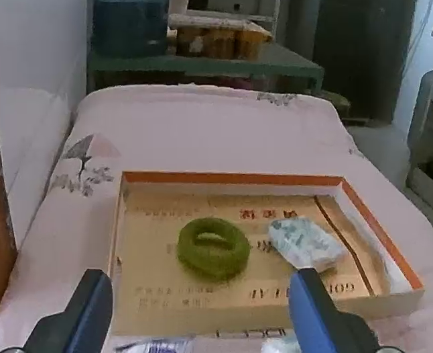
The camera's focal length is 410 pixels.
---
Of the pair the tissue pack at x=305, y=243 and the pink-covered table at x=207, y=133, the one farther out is the pink-covered table.
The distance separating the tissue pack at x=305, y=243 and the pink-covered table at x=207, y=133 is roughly 37.5 cm.
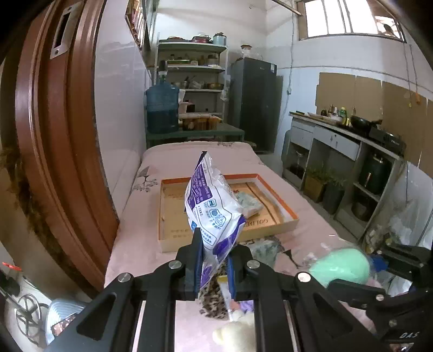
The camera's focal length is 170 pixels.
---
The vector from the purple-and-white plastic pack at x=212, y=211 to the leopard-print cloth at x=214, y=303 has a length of 15.4 cm.
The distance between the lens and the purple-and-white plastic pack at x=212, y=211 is 11.3 cm.
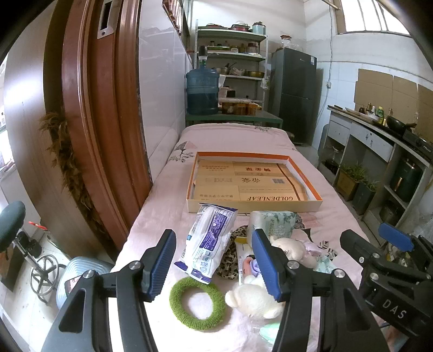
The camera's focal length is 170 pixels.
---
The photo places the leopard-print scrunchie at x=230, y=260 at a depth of 21.9 cm.
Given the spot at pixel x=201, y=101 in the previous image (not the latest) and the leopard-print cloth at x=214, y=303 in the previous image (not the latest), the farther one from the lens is the spot at pixel x=201, y=101 in the previous image (not the latest).
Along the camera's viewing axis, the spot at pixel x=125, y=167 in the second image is 47.5 cm out.
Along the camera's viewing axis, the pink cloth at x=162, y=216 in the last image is 31.8 cm out.
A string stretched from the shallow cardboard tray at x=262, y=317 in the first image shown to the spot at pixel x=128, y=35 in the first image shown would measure 116.1 cm.
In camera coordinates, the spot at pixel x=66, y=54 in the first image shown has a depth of 78.1 cm.
